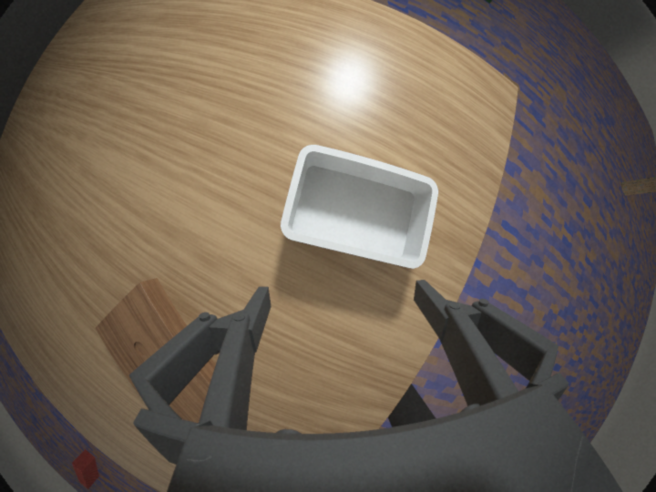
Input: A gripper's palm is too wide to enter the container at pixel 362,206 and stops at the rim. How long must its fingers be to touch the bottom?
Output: 4.6cm
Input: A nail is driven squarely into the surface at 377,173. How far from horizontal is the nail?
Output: 0°
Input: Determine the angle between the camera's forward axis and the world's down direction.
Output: 4°
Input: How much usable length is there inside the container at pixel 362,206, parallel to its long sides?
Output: 12.4cm
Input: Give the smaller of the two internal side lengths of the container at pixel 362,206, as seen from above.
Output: 7.6cm
